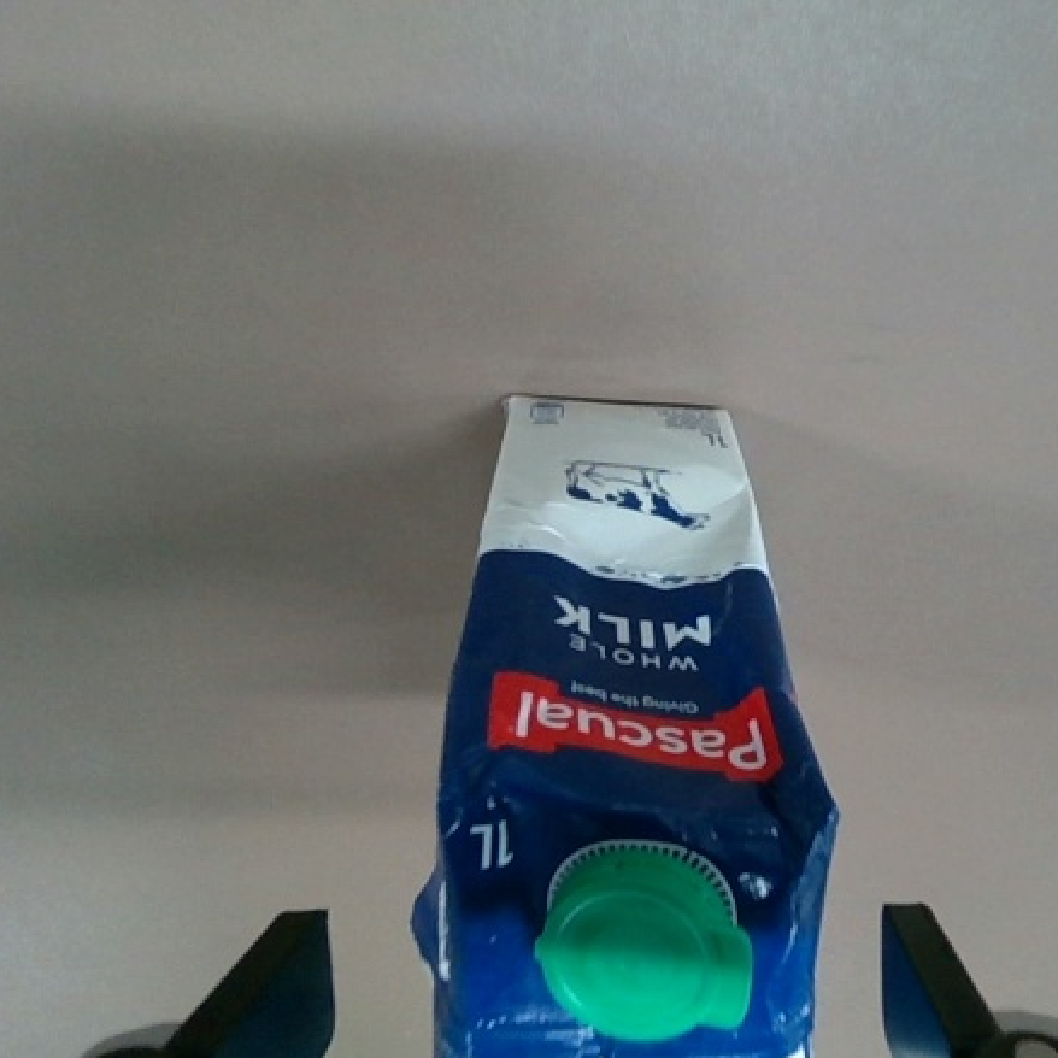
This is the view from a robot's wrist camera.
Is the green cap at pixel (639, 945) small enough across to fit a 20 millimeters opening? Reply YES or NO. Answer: NO
